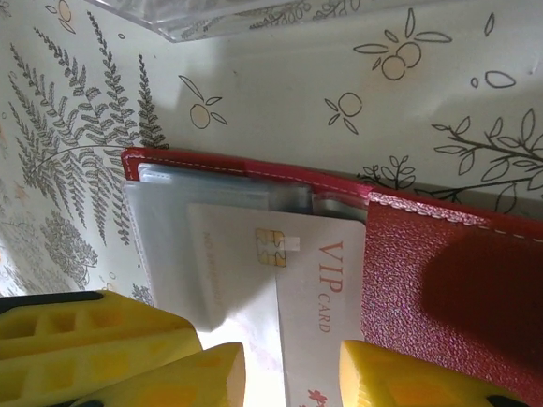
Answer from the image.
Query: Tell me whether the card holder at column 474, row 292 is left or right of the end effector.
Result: right
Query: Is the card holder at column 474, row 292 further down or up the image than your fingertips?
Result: up
